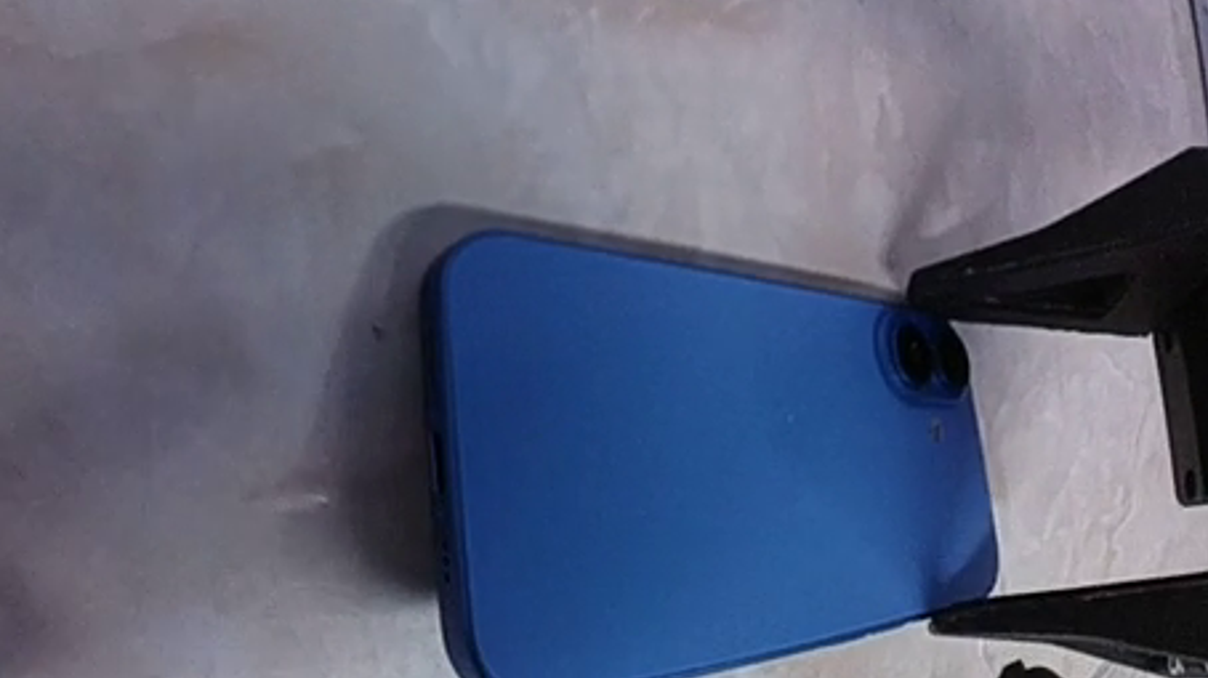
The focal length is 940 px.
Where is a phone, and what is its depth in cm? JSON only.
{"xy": [701, 471], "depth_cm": 15.1}
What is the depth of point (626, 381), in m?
0.15
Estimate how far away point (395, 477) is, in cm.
13.7
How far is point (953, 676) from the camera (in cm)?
23.4
